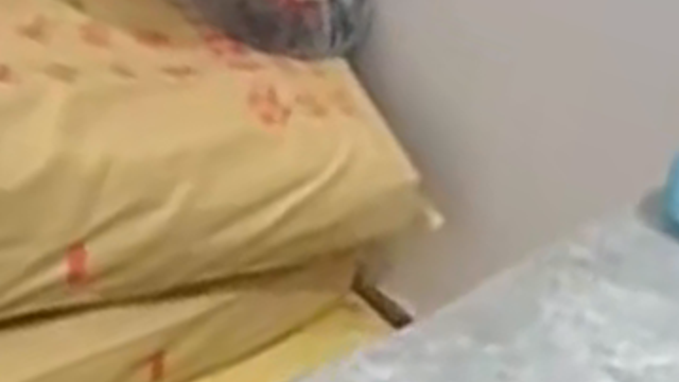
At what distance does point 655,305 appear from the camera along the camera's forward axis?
1.971 feet

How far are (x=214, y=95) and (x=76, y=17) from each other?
5.68 inches

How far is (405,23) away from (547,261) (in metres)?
0.825

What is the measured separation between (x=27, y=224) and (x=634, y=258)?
70.6cm

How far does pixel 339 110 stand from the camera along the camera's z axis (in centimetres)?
138.2

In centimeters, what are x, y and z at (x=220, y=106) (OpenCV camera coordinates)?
(-10.4, -7.4, 131.4)

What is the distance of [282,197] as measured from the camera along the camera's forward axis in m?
1.306

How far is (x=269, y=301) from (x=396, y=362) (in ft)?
2.897

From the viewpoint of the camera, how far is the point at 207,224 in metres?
1.267

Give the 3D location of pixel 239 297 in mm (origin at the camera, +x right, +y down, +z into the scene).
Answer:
(-95, 103, 1433)

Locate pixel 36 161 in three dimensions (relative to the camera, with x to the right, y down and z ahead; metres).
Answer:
(-0.240, -0.023, 1.209)

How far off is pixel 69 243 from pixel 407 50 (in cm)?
39.2

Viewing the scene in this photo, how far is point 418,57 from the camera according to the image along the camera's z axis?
1.426 meters

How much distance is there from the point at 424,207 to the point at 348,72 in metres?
0.157

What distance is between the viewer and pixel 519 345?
1.903ft

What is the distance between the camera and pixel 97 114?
1.227 m

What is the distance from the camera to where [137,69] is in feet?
4.123

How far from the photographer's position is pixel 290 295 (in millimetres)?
1486
